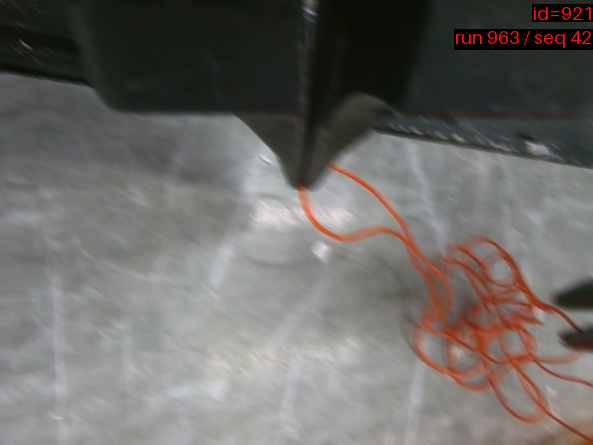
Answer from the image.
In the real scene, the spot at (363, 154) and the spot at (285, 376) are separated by 5.0 inches, point to point.
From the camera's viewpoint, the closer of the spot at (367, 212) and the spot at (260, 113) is the spot at (260, 113).
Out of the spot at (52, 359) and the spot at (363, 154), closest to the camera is the spot at (52, 359).
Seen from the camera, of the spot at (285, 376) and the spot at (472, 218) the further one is the spot at (472, 218).
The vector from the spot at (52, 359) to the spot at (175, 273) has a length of 2.1 inches.
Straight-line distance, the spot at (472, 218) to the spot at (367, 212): 3.4 inches.
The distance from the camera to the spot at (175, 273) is 6.1 inches.
